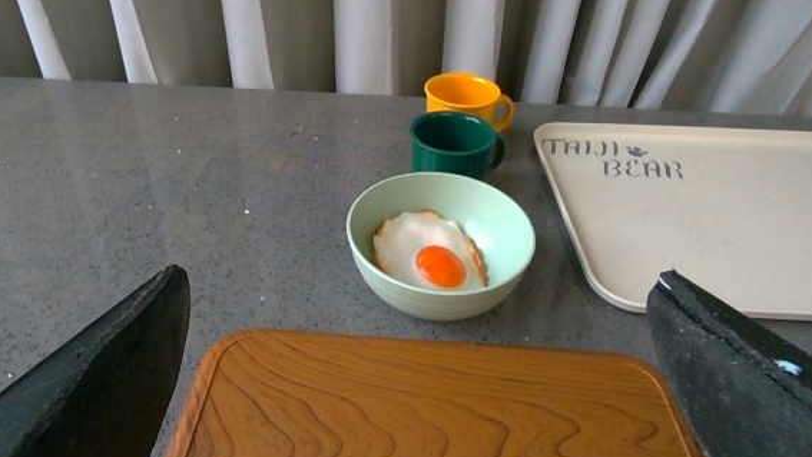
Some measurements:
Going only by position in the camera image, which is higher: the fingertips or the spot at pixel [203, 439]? the fingertips
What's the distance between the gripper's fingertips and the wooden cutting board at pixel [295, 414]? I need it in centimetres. 25.1 cm
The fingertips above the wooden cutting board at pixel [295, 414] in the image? yes
